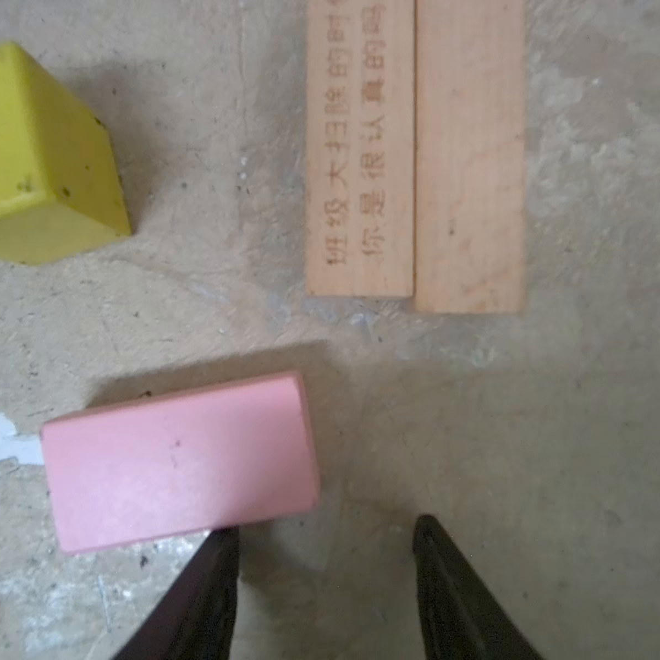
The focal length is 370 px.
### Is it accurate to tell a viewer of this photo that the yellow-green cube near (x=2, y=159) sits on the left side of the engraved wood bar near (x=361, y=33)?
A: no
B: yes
B: yes

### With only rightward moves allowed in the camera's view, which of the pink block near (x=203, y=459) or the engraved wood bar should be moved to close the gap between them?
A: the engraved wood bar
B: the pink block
B: the pink block

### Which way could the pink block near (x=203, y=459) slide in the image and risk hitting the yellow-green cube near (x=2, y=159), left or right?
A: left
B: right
A: left

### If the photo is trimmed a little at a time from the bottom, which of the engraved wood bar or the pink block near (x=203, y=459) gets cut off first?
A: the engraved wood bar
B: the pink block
B: the pink block

